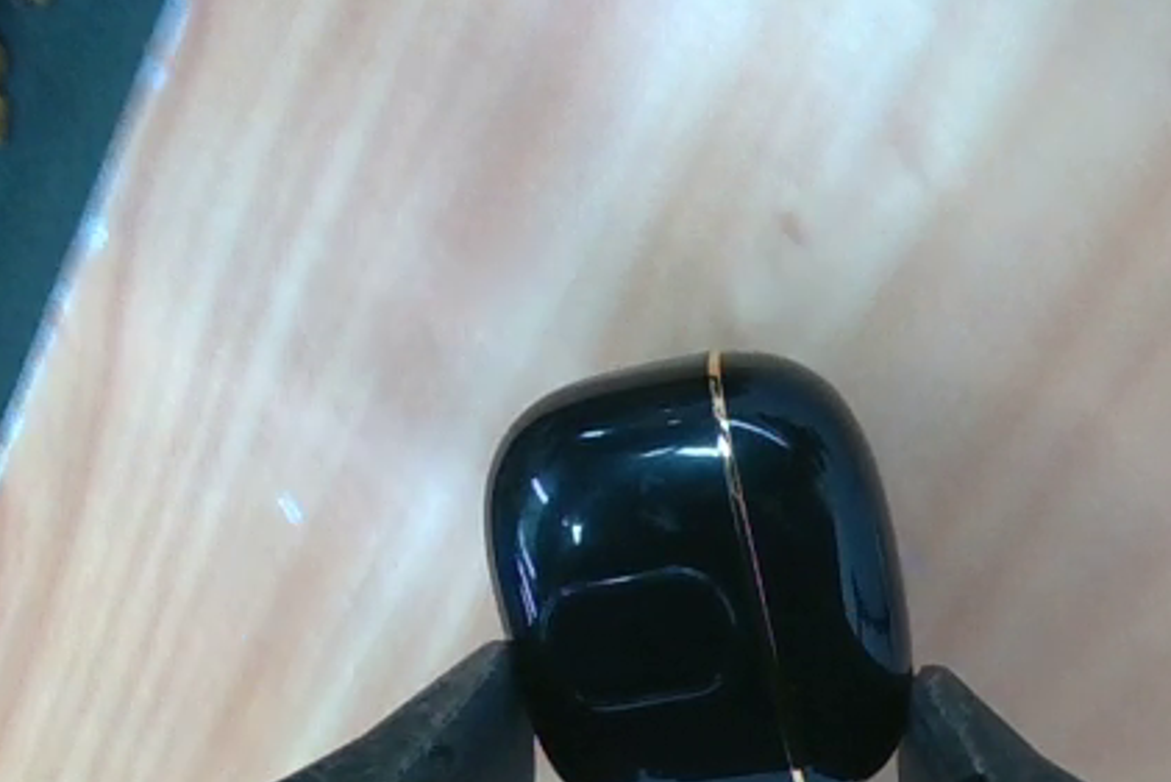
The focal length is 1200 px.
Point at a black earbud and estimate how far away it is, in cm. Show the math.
Location: (691, 516)
Opposite edges: (509, 631), (893, 554)
Apparent size = √((893 − 509)² + (631 − 554)²) = 392 px
Actual size ≈ 4.2 cm
Distance from the camera = focal length × actual size ÷ apparent size = 1200 × 4.2 ÷ 392 = 12.9 cm
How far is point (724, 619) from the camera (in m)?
0.13
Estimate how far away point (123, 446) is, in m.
0.16
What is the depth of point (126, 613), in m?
0.17
